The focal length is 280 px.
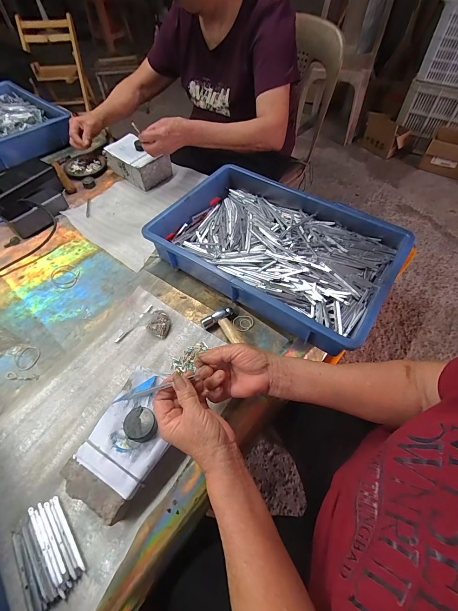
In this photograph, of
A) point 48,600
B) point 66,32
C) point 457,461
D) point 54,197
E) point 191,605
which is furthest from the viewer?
point 66,32

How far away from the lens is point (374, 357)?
3.264 feet

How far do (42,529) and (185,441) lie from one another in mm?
212

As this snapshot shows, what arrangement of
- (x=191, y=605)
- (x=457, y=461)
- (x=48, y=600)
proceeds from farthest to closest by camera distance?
(x=191, y=605)
(x=48, y=600)
(x=457, y=461)

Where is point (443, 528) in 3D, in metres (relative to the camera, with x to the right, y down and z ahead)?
(0.147, 0.153, 0.192)

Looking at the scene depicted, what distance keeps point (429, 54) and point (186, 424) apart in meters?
1.798

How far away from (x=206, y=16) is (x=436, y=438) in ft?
3.052

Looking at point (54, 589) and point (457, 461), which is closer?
point (457, 461)

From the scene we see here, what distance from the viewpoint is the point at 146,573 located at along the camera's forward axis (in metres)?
0.326

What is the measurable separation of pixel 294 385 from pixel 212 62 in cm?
83.0

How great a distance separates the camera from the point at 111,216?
0.661m

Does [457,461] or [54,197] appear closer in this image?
[457,461]

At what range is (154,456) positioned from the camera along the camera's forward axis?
0.348 m

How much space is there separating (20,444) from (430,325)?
1221mm

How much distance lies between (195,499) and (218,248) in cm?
42.1

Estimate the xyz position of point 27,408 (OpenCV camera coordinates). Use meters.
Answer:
(-0.289, 0.147, 0.403)

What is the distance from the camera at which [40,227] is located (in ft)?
2.021

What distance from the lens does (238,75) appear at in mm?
699

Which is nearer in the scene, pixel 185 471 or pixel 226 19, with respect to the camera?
pixel 185 471

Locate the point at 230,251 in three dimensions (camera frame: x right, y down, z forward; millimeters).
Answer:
(3, -108, 559)

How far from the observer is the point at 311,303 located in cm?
46.8

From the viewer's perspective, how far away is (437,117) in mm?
1367

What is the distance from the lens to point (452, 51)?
1.195 metres
